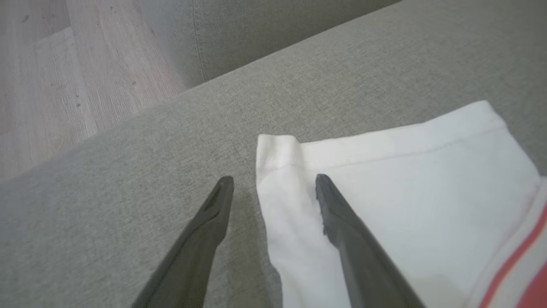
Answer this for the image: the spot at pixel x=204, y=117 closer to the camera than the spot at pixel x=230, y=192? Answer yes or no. No
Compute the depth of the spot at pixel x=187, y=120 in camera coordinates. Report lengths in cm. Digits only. 13.8
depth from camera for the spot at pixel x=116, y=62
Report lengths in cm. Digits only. 59.1
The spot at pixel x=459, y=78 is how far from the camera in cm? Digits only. 13.1
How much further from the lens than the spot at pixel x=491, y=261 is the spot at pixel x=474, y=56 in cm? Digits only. 5.0
